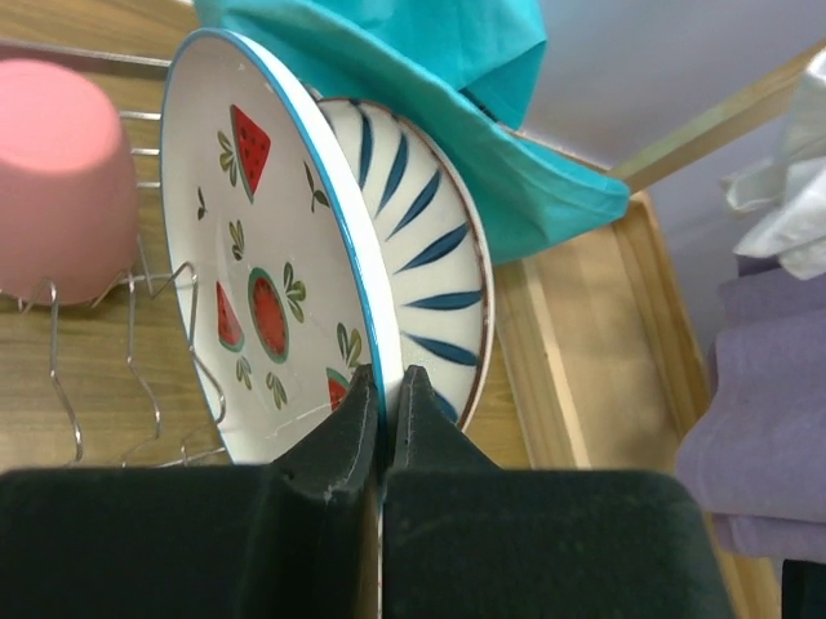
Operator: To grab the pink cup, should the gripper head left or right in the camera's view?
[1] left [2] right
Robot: 1
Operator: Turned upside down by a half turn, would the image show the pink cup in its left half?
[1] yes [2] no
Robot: 2
